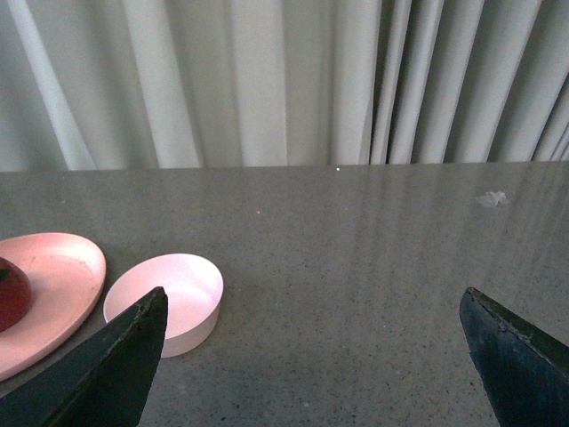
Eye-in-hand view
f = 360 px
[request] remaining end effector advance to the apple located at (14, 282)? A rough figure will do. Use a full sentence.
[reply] The remaining forward travel before the fingers are even with the apple located at (14, 282) is 21 cm.
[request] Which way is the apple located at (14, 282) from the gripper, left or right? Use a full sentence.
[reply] For alignment with the apple located at (14, 282), the direction of travel is left.
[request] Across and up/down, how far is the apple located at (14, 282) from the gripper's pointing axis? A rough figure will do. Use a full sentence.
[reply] Aligning the claw with the apple located at (14, 282) in the gripper frame takes 30 cm left and 18 cm down.
